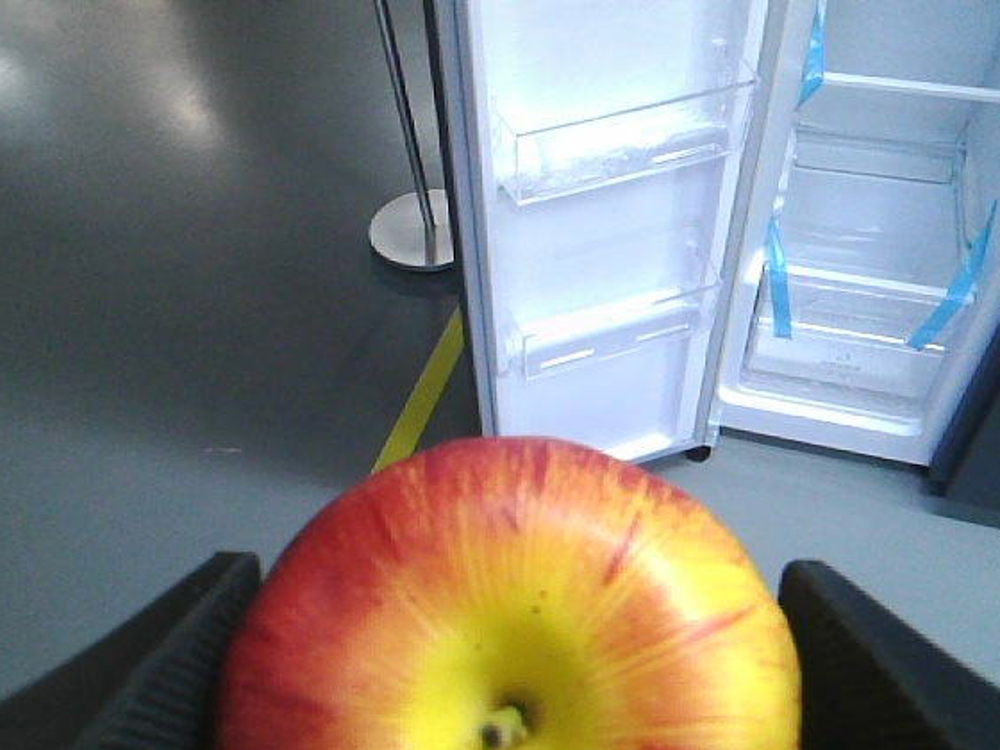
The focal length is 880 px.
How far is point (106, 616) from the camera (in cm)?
138.7
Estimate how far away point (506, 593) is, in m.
0.097
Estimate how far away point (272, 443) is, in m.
1.605
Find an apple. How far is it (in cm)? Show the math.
Pixel: (513, 650)
Endpoints: (231, 647), (793, 647)
Span in the image = 793 - 231 = 562 px
Physical span ~ 6.3 cm
Depth = focal length * physical span / span in the image = 880 * 6.3 / 562 = 9.9 cm
